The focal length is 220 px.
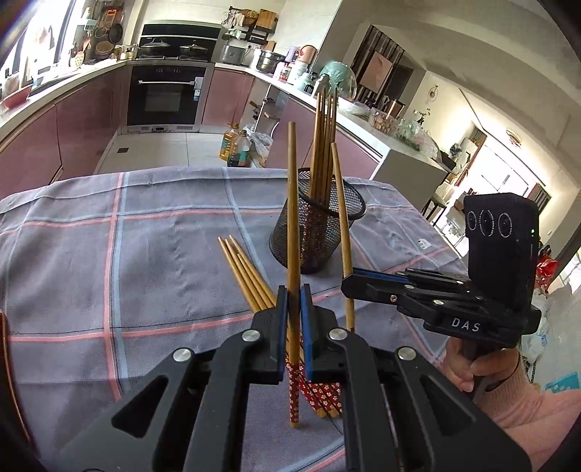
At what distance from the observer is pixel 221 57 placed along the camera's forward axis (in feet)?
5.44

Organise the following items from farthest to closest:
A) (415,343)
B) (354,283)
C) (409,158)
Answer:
(409,158)
(415,343)
(354,283)

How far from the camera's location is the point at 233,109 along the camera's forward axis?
2.02 meters

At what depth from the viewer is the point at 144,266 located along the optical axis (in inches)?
7.49

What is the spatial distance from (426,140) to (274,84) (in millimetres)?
1045

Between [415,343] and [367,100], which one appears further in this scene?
[367,100]

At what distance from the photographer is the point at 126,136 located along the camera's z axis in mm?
1601

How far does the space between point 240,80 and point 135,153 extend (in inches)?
47.97

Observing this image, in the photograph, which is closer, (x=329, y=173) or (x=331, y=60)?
(x=329, y=173)

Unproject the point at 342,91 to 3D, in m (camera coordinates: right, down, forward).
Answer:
(0.377, -1.062, 1.381)

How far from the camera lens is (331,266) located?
0.29 m

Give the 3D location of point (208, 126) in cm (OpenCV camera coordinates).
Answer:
(-88.5, -114.3, 205.0)

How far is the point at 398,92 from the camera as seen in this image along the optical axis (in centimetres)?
334.9

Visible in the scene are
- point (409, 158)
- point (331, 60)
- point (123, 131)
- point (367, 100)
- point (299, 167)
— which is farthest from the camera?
point (367, 100)

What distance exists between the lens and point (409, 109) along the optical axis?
3.61 metres

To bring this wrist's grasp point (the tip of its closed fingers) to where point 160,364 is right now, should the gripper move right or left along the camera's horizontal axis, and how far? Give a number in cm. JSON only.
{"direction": "left", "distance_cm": 4.5}

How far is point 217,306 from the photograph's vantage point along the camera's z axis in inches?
7.71

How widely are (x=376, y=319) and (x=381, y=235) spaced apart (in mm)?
181

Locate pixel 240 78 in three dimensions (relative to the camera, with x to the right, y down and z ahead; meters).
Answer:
(-0.508, -1.535, 1.774)

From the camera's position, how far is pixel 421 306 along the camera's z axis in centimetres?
11.7

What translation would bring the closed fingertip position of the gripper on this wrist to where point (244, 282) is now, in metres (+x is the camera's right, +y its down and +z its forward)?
(-0.049, 0.014, 0.094)

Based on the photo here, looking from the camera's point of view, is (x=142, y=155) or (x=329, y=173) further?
(x=142, y=155)

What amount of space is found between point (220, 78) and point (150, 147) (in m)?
0.93

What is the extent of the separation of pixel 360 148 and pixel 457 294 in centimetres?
76.9

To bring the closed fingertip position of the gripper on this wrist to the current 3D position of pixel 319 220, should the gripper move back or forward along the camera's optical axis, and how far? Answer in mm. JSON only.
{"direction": "forward", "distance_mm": 90}

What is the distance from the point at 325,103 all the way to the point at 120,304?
1.028 feet

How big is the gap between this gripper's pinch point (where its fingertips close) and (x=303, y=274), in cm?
13.5
